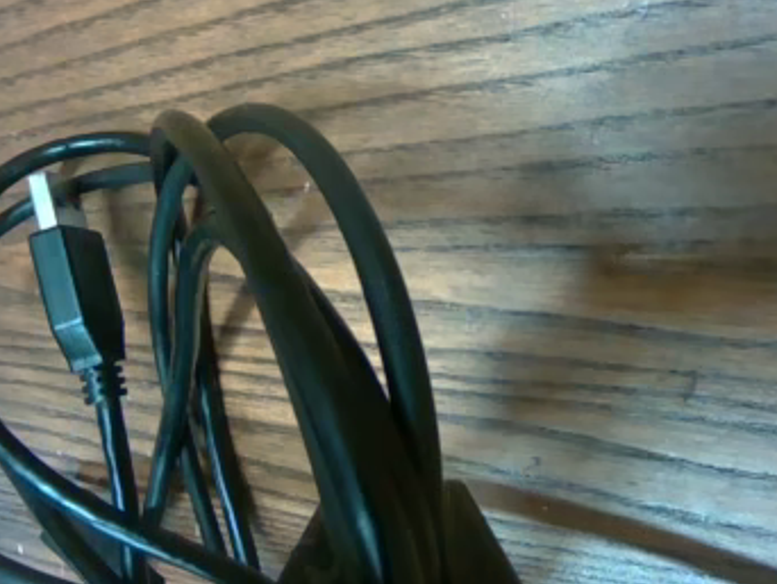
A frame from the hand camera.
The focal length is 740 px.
Next: overall length of the small plug. (Unit: mm) 48
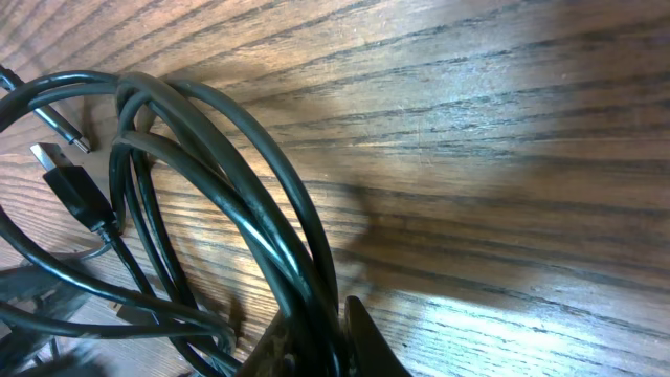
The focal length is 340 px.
Next: overall length of the plug near [66, 177]. (Unit: mm) 43
